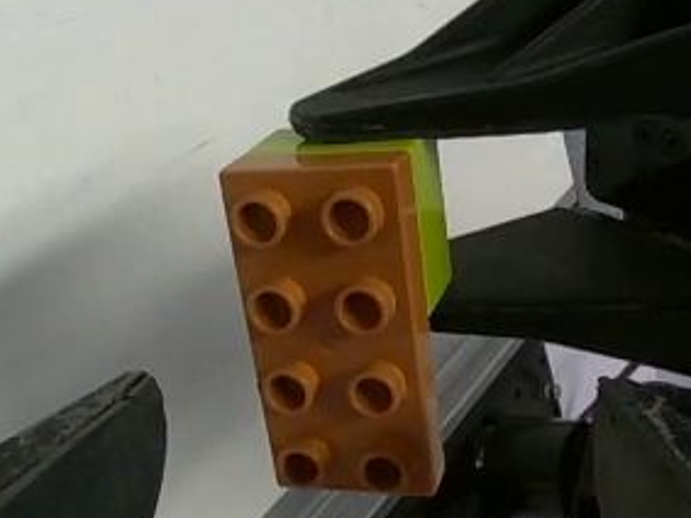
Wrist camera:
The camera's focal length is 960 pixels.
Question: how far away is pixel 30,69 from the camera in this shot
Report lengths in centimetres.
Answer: Depth: 33.9cm.

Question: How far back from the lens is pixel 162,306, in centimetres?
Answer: Roughly 38.1cm from the viewpoint.

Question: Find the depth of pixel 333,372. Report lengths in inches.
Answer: Approximately 6.8in.

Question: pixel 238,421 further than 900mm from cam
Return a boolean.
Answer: false

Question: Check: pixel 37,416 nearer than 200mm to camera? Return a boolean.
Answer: false

